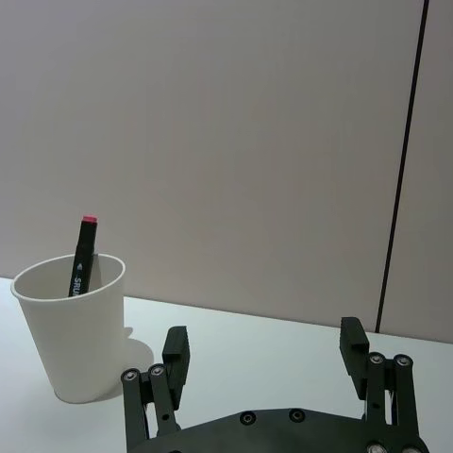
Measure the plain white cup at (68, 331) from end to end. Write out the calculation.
Actual span ≈ 13.1 cm
Endpoints: (68, 255), (68, 401)
Apparent span = 401 - 255 = 146 px
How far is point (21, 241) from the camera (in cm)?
50.9
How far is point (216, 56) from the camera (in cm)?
36.2
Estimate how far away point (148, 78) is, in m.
0.386
